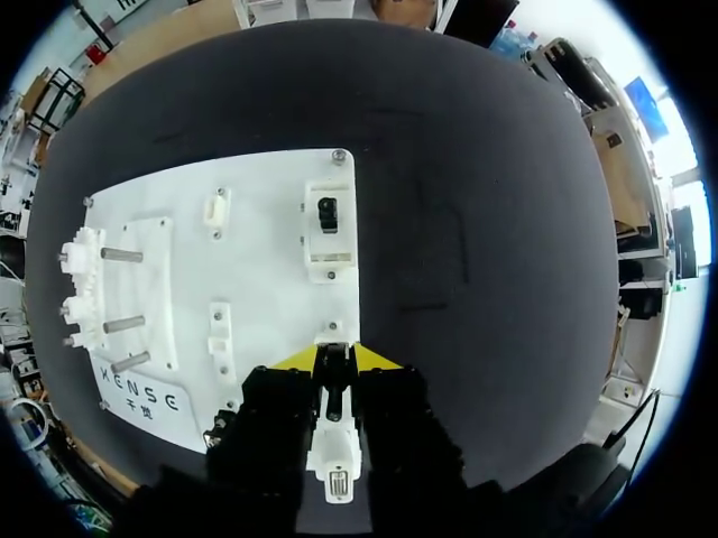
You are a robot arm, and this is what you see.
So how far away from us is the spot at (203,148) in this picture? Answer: 158 millimetres
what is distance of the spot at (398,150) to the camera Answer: 169 millimetres
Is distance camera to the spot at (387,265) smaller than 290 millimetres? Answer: yes
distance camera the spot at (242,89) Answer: 164 millimetres
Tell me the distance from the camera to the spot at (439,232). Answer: 167 millimetres
